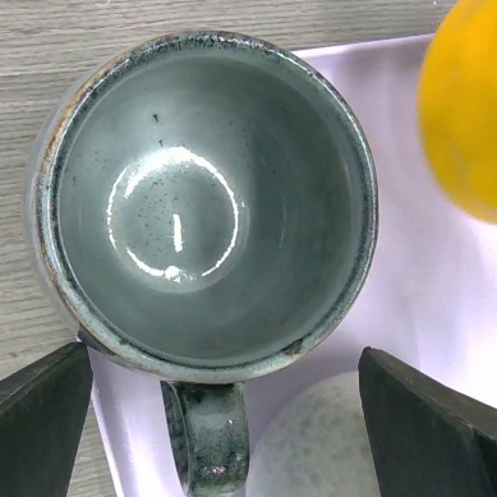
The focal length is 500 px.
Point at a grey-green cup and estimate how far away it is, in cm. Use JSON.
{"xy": [201, 201], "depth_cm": 16.2}
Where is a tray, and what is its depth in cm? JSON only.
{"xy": [465, 299], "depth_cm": 23.2}
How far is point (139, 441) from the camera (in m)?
0.205
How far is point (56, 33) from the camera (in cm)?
18.1
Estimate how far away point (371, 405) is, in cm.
13.6
